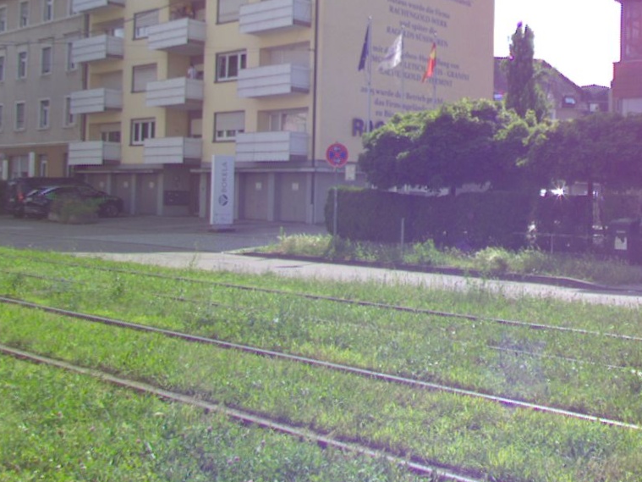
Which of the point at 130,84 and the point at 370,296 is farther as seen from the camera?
the point at 130,84

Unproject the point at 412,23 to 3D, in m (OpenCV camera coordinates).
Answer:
(4.37, -10.16, 39.82)

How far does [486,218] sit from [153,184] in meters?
27.8

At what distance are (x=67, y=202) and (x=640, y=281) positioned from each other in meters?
30.1

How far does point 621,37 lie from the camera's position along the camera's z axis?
115ft

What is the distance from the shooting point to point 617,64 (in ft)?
114

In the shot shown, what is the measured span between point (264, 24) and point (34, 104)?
79.3 ft

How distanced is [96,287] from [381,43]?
92.1 ft

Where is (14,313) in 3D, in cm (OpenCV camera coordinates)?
(-332, 75, 1023)

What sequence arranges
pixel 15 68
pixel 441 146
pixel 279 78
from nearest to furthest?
pixel 441 146, pixel 279 78, pixel 15 68

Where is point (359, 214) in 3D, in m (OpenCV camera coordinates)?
(1.21, -0.78, 25.90)

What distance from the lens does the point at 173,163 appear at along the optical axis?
42.6 metres

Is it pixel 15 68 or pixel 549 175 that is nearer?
pixel 549 175

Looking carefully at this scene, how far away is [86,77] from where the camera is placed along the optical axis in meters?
51.2

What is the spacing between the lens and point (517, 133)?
72.2 feet

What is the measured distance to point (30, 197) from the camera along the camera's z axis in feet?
138

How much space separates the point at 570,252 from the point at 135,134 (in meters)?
32.5

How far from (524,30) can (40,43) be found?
30256 mm

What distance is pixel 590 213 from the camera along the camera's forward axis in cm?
2030

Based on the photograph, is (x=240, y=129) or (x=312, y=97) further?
(x=240, y=129)

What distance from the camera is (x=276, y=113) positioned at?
38.8 m

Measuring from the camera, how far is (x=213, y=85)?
42.0 meters

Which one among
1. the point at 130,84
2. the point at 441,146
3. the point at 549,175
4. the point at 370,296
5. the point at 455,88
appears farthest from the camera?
the point at 130,84
